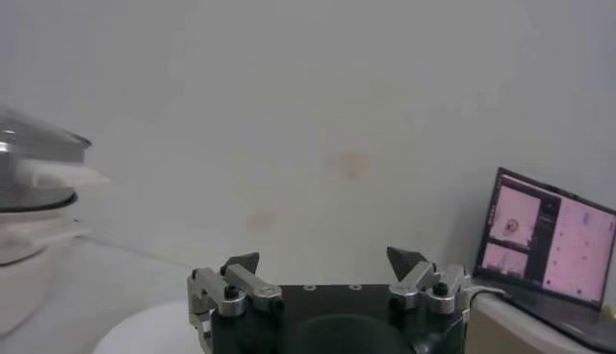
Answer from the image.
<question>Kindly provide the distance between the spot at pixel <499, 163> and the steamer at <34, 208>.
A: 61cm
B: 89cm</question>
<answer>B: 89cm</answer>
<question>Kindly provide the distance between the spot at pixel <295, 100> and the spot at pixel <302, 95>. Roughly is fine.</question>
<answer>2cm.</answer>
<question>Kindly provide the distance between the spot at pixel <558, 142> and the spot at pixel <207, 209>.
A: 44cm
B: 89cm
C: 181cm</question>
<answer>B: 89cm</answer>
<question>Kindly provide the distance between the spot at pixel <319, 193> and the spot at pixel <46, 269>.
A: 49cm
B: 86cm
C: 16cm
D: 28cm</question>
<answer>A: 49cm</answer>
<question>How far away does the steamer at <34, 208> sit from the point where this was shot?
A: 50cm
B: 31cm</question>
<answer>B: 31cm</answer>
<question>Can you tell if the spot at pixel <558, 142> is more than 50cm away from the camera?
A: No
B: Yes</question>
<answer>B: Yes</answer>
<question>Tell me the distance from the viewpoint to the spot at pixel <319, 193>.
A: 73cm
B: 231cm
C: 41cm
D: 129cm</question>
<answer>A: 73cm</answer>
